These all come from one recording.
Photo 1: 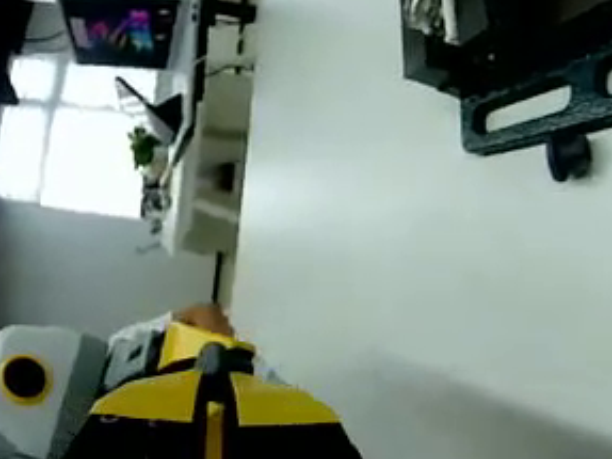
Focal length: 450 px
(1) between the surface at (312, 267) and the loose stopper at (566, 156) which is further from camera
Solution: surface at (312, 267)
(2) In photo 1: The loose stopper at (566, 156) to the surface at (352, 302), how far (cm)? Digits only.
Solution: 20
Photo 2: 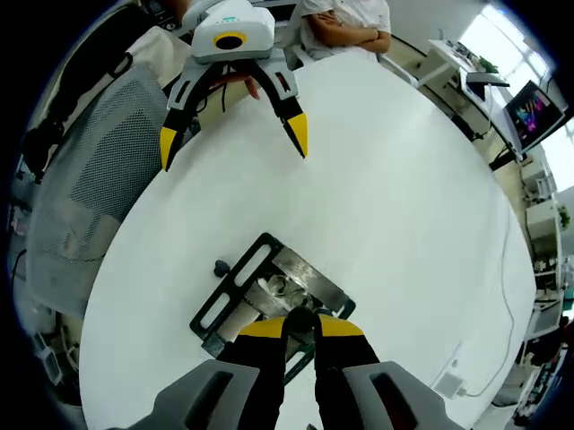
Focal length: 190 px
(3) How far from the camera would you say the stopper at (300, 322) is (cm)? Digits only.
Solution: 12
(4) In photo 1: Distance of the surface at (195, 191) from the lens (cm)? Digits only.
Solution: 205
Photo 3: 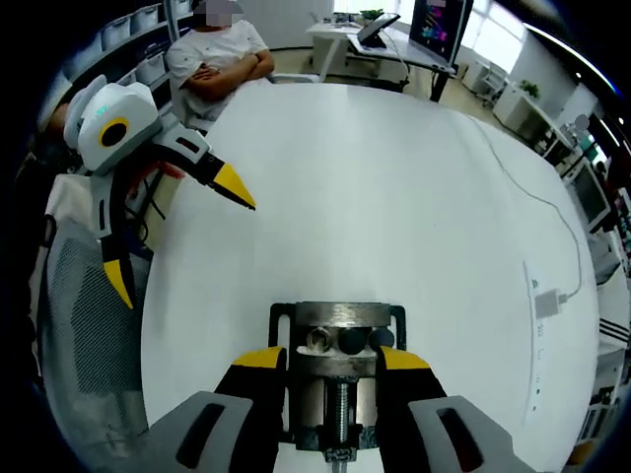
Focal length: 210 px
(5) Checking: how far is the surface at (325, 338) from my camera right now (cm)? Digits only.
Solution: 15
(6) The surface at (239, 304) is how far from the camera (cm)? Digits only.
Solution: 20
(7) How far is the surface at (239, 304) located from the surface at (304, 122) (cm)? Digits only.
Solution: 31
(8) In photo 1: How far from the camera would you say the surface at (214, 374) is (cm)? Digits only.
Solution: 12
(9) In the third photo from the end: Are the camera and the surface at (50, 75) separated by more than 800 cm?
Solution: No.
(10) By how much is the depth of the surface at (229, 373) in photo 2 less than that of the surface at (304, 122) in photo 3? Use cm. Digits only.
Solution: 27
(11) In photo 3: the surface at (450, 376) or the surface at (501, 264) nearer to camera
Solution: surface at (450, 376)
